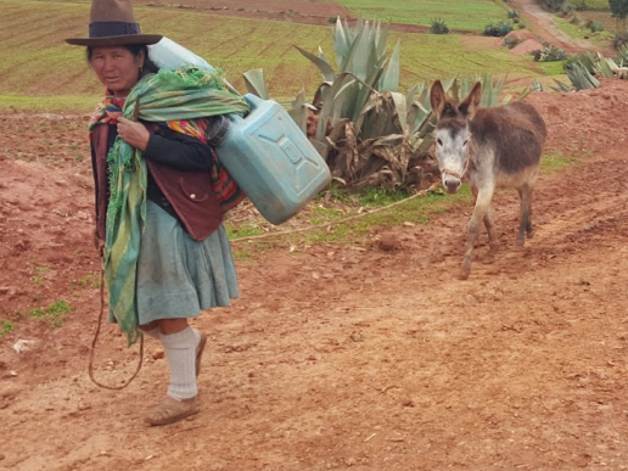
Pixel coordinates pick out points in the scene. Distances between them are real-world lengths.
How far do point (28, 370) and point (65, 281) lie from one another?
5.30 ft

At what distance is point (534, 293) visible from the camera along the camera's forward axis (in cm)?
671

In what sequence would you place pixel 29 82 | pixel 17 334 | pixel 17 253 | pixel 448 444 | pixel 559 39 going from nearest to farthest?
pixel 448 444
pixel 17 334
pixel 17 253
pixel 29 82
pixel 559 39

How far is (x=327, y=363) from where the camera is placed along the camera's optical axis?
5.51m

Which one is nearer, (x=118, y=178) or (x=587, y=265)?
(x=118, y=178)

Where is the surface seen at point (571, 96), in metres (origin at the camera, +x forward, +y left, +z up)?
(16.53, -5.41, 2.91)

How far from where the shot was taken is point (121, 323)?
438 centimetres

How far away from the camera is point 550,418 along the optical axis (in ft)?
14.5

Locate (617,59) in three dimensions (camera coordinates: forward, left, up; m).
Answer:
(26.46, -10.25, 5.96)

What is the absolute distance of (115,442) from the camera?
4.57 m

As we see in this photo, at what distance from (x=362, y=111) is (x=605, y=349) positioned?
5602 mm

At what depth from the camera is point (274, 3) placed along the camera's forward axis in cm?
5533

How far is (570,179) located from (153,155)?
8919mm

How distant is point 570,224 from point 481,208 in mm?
1901

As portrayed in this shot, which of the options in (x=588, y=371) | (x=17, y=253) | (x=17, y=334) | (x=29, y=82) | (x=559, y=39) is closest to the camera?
(x=588, y=371)

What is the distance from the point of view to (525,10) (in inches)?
2702

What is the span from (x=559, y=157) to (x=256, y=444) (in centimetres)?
1017

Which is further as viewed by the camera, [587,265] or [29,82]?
[29,82]

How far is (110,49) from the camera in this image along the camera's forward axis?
431 centimetres

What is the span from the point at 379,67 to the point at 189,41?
26.9 meters

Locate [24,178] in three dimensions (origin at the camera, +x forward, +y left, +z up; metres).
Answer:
(8.85, 3.03, 0.60)

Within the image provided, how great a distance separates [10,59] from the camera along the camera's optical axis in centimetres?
2903

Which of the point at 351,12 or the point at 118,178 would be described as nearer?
the point at 118,178
